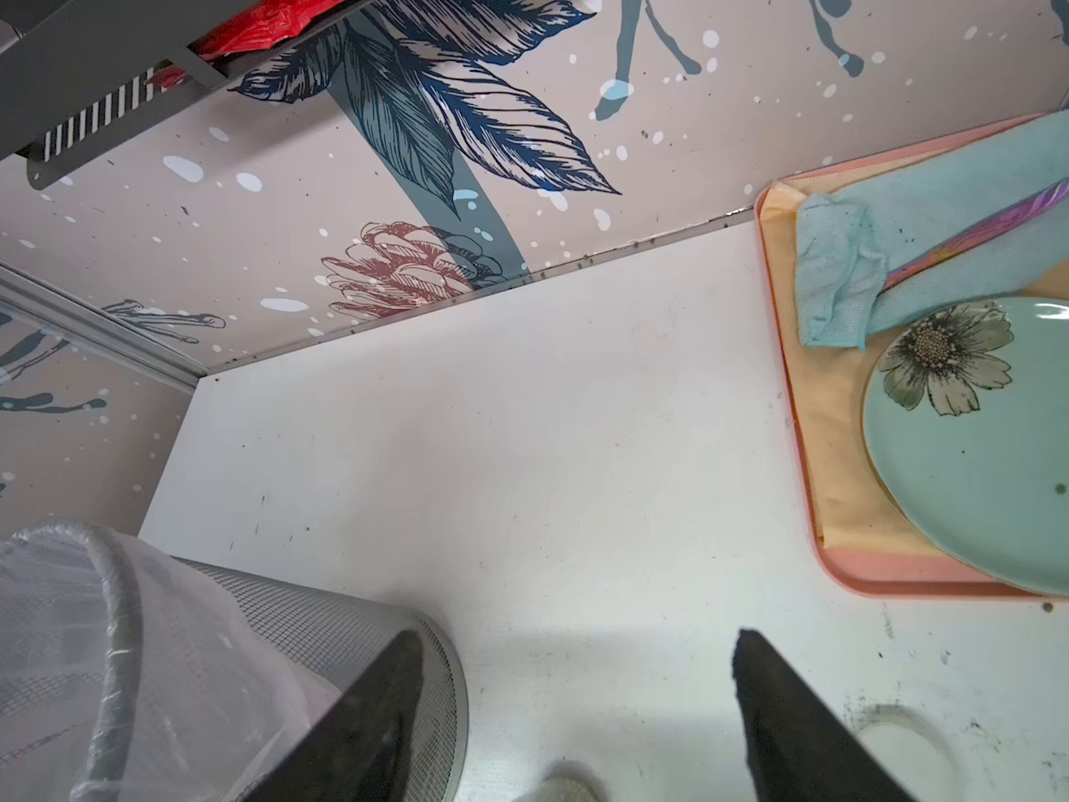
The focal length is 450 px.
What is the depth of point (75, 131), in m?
0.284
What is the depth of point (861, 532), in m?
0.315
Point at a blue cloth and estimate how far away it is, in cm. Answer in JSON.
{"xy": [871, 226], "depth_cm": 40.6}
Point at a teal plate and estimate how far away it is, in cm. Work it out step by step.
Location: (1040, 410)
Endpoints: (1037, 298), (1037, 591)
Apparent span = 591 − 298 = 293 px
Real span ≈ 19.8 cm
Depth = focal length × real span ÷ apparent span = 450 × 19.8 ÷ 293 = 30.4 cm
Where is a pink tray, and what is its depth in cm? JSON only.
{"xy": [871, 575], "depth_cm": 31.6}
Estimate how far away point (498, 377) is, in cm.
51.7
